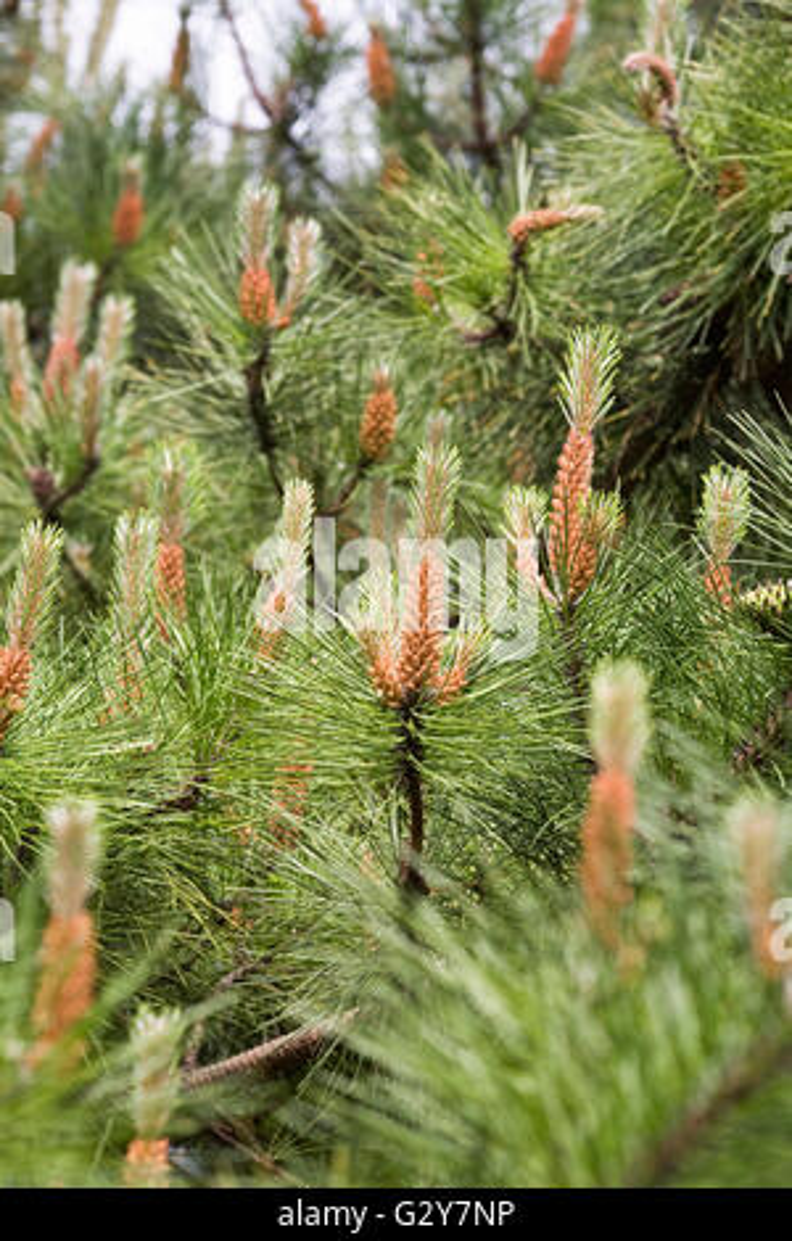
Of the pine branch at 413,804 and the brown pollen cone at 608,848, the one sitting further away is the pine branch.
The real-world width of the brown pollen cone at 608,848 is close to 13 mm.
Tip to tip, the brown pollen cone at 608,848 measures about 46 mm.
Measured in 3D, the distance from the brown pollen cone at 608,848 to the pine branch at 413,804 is 244 mm.
